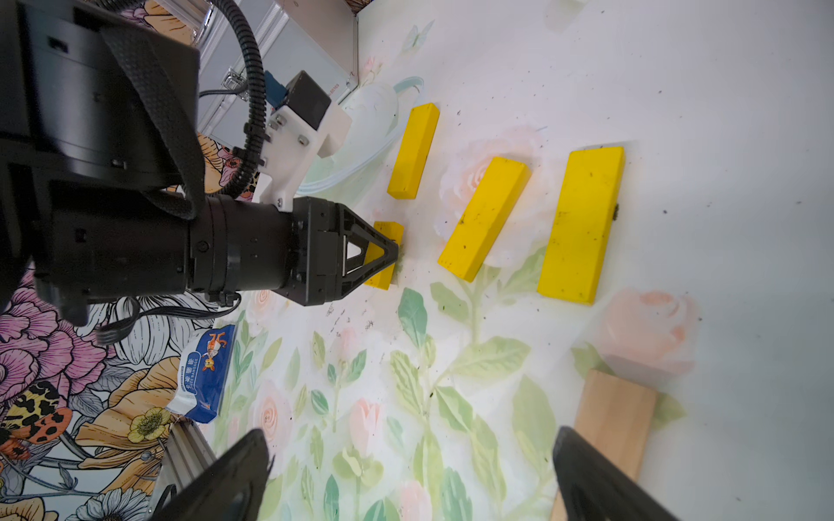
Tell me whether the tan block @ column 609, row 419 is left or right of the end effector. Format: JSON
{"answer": "right"}
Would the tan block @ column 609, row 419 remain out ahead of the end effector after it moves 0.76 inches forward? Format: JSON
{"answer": true}
